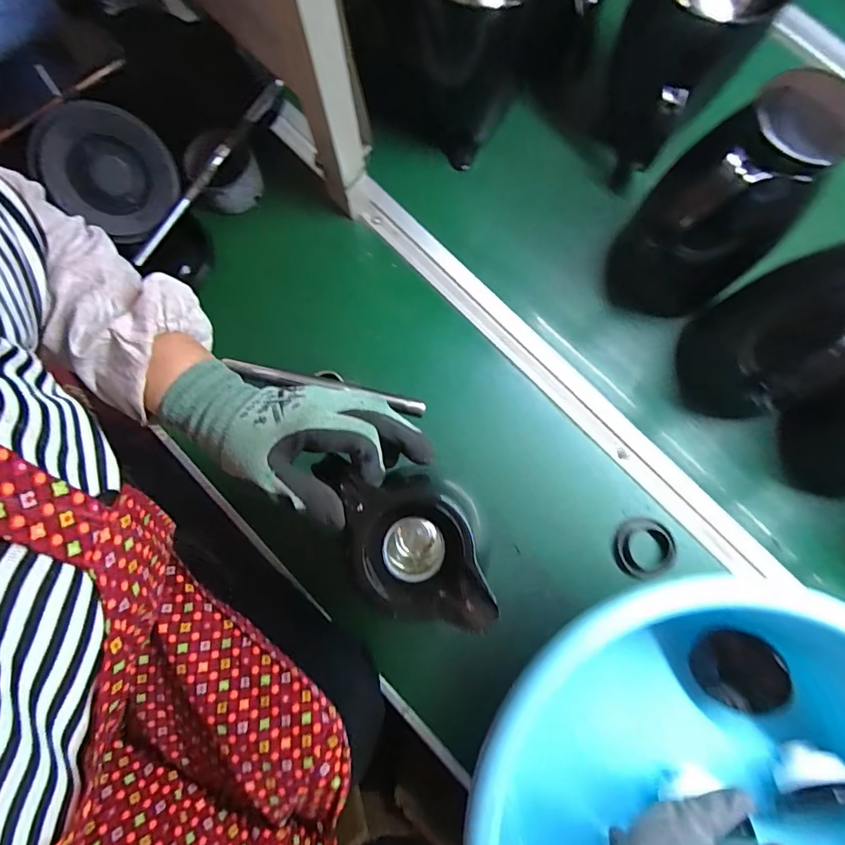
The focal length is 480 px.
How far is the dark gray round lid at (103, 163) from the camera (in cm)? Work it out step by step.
Opposite edges: (36, 122), (170, 211)
Actual size ~ 15.5 cm
Size in pixels = sqrt((170 - 36)**2 + (211 - 122)**2) = 161 px
Depth = focal length * actual size / size in pixels = 480 * 15.5 / 161 = 46.2 cm
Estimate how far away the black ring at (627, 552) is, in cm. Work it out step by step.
Opposite edges: (611, 548), (676, 548)
Actual size ~ 6.4 cm
Size in pixels = 676 - 611 = 65 px
Depth = focal length * actual size / size in pixels = 480 * 6.4 / 65 = 47.3 cm
